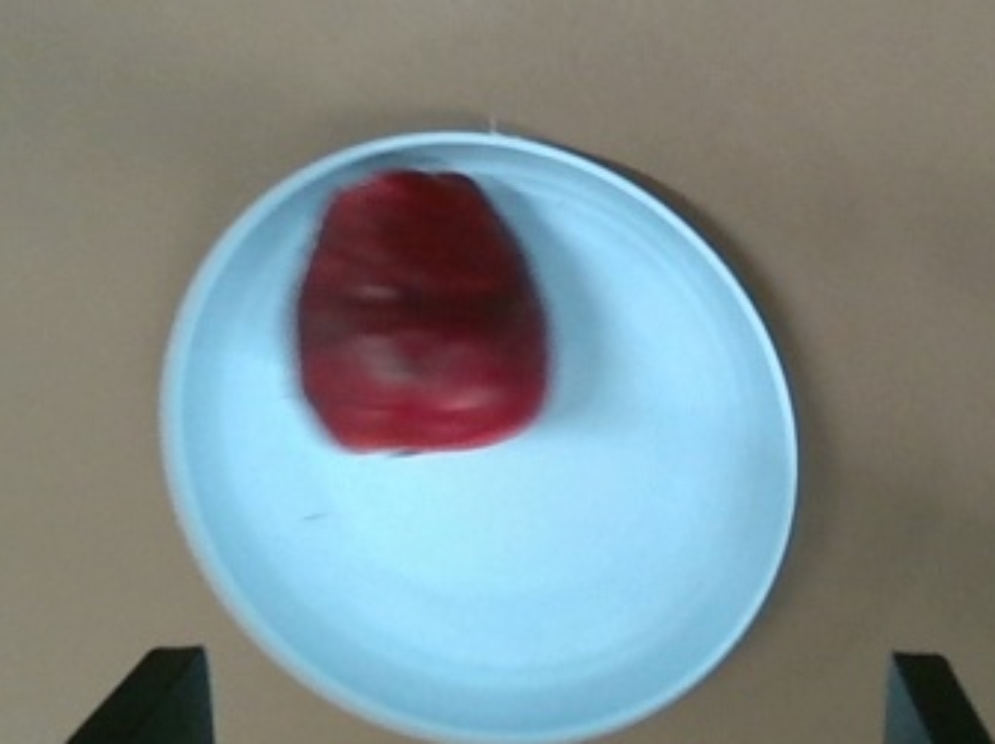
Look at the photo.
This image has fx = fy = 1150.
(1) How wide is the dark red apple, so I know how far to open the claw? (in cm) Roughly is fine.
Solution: Roughly 6 centimeters.
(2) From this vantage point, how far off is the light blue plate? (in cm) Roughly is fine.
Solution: Roughly 38 centimeters.
